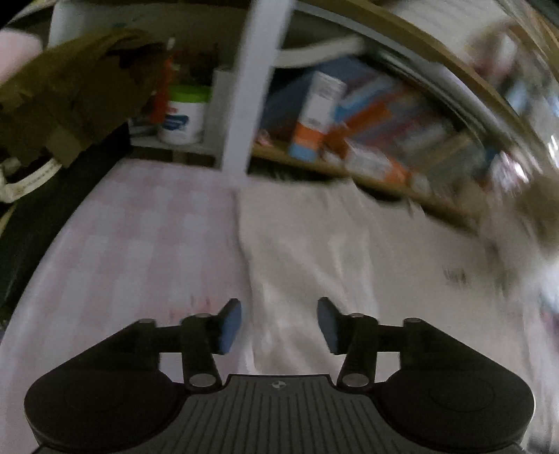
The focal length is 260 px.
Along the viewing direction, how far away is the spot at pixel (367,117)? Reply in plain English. Somewhere near 399 millimetres.
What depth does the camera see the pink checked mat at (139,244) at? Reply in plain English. Roughly 231 millimetres.
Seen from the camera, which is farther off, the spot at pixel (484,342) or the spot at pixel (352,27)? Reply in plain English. The spot at pixel (352,27) is deeper.
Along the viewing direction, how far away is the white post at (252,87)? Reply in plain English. The depth is 293 millimetres.
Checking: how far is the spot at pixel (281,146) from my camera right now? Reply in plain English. Looks like 393 millimetres.
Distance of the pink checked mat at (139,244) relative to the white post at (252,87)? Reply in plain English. Best guess: 233 millimetres.
